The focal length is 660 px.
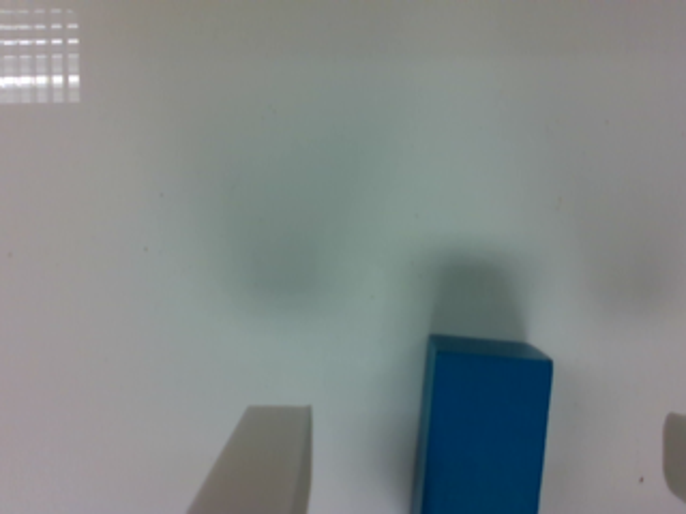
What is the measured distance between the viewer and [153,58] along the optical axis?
185mm

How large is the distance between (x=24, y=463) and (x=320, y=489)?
0.278ft

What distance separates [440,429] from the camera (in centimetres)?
16.4

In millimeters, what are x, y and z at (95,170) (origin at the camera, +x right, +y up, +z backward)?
(-70, 24, -186)

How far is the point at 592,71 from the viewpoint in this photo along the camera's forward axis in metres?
0.185

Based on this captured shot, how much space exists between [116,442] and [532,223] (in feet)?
0.438

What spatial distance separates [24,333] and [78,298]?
0.059 feet

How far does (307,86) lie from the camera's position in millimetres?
185

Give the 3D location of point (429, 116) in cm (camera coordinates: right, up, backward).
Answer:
(2.4, 3.9, -18.5)

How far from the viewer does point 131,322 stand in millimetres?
188

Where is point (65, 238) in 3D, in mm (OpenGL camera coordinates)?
(-79, 5, -187)

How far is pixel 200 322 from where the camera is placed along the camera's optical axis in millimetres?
188

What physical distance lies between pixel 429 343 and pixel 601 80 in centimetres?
8.8

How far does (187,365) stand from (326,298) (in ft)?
0.144

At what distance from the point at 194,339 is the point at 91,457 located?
0.045 meters

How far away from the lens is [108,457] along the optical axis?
189 millimetres

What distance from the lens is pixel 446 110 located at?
0.185 metres

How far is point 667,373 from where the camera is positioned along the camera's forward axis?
0.188m
